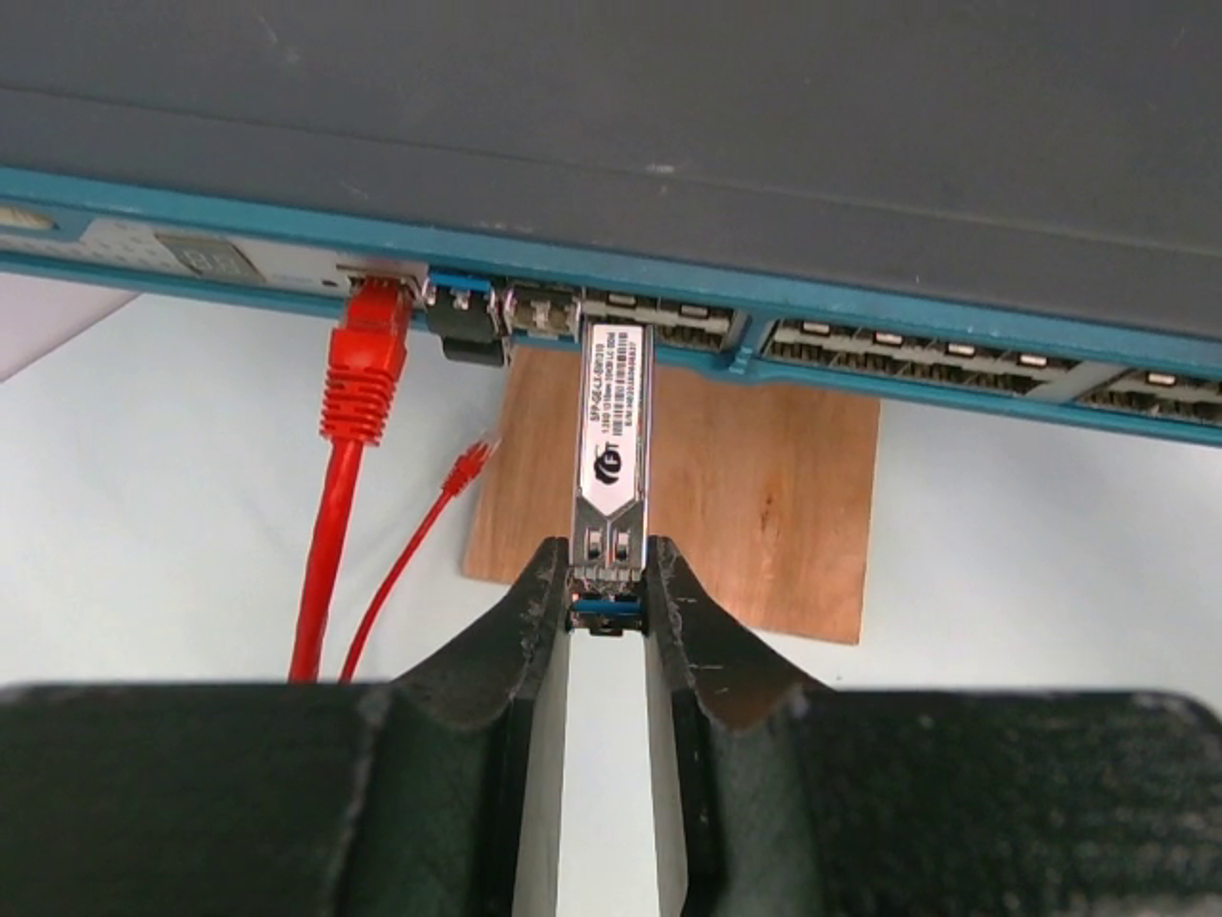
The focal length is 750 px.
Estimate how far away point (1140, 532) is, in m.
0.426
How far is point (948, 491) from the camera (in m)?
0.430
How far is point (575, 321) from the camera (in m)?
0.140
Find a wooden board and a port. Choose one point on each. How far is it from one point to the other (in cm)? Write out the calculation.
Wooden board: pixel (760, 482), depth ≈ 42.0 cm
Port: pixel (875, 352), depth ≈ 15.0 cm
Difference across the image ≈ 4.3 cm
Depth difference = 42.0 − 15.0 = 27.0 cm
Total distance = √(difference across the image² + depth difference²) = √(4.3² + 27.0²) = 27.3 cm
